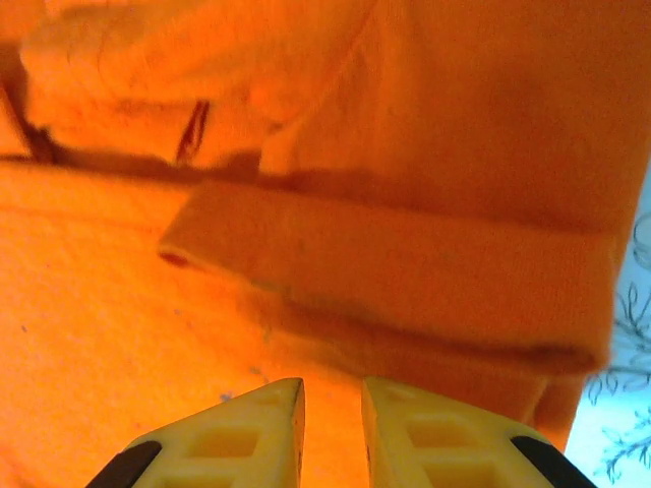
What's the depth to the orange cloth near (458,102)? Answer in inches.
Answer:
3.3 in.
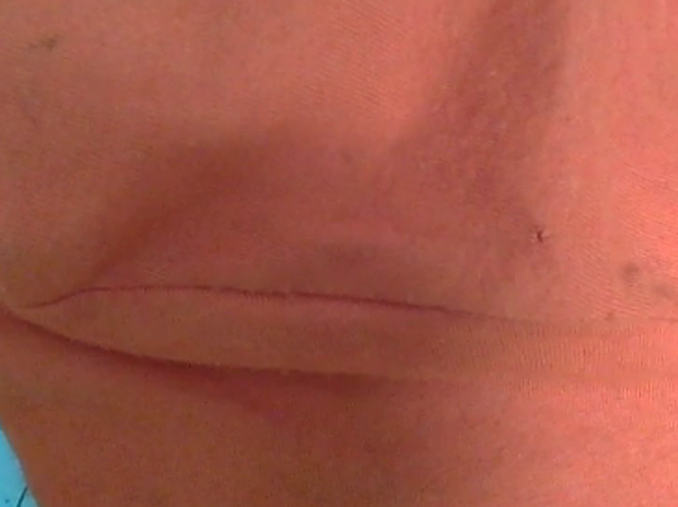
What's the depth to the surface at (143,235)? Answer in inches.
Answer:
4.1 in.
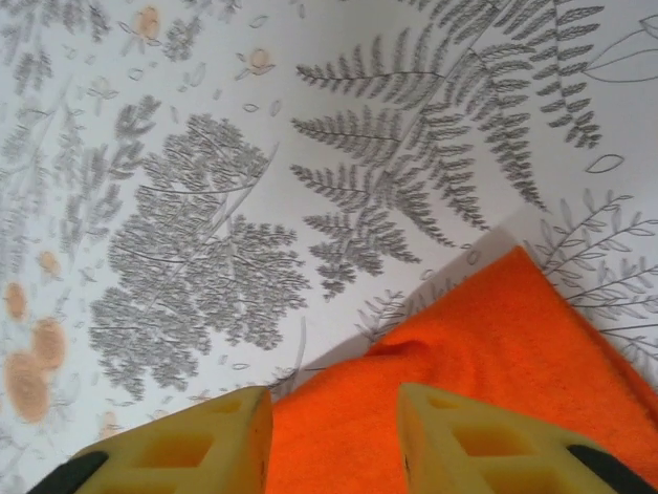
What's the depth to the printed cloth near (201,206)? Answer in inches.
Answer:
7.3 in.
